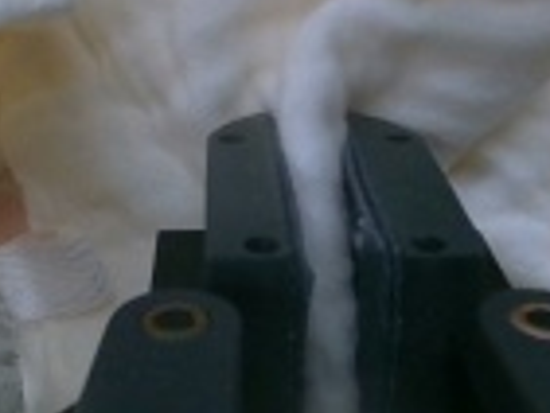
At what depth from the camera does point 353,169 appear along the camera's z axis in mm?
89

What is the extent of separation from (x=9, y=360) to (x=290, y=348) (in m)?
0.039

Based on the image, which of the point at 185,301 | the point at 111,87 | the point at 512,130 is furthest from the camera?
the point at 111,87

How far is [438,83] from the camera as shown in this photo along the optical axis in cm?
9.5

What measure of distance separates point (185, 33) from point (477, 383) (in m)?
0.067

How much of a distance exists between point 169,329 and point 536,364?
0.093 ft

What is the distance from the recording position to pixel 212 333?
68mm

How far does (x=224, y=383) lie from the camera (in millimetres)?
63

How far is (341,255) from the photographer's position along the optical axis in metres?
0.088

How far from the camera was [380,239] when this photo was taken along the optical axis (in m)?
0.078

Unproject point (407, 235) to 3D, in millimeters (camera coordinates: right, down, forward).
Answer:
(12, 2, 76)

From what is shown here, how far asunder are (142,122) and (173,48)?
1.1 cm

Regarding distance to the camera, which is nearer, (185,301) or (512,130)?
(185,301)

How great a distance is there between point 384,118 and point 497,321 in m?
0.034

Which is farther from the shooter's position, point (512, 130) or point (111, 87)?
point (111, 87)

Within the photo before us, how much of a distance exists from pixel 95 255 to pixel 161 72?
28 mm

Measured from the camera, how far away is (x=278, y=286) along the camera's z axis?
0.075 metres

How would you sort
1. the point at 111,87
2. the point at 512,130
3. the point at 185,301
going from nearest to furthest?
1. the point at 185,301
2. the point at 512,130
3. the point at 111,87

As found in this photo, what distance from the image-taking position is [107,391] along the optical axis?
0.202 ft

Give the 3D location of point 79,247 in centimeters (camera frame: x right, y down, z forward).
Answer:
(-2.6, 0.5, 11.1)

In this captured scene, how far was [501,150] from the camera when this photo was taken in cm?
9.8

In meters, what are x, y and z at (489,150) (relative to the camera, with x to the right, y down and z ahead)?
(0.024, -0.007, 0.098)
